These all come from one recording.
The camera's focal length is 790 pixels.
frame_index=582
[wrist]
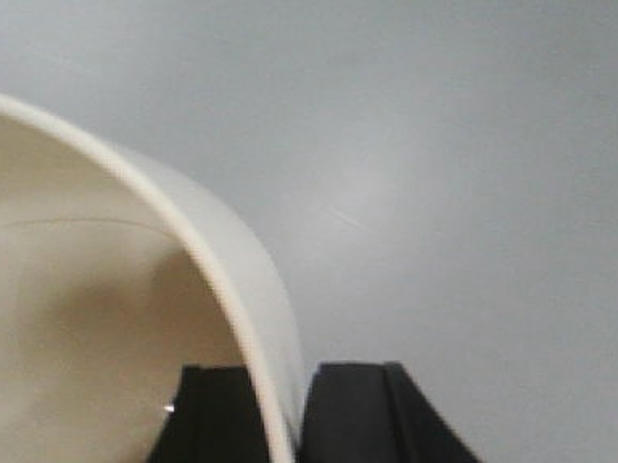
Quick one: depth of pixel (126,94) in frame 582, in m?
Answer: 1.58
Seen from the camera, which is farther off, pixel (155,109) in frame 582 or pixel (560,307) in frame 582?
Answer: pixel (155,109) in frame 582
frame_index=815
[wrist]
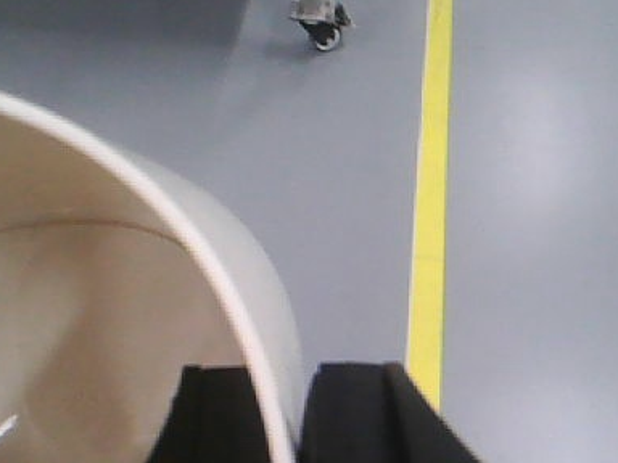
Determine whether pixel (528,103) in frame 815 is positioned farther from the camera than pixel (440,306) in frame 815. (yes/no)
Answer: Yes.
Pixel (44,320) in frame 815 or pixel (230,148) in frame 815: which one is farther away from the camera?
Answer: pixel (230,148) in frame 815
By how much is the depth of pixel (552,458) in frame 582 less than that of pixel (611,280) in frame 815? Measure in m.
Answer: 0.20
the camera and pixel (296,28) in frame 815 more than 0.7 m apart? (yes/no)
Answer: Yes.
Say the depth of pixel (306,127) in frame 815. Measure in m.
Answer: 1.53
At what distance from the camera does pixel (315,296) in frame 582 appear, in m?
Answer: 1.27
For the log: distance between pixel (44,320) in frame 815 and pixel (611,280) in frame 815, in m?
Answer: 1.23
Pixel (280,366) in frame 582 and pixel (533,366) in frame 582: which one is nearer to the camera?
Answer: pixel (280,366) in frame 582
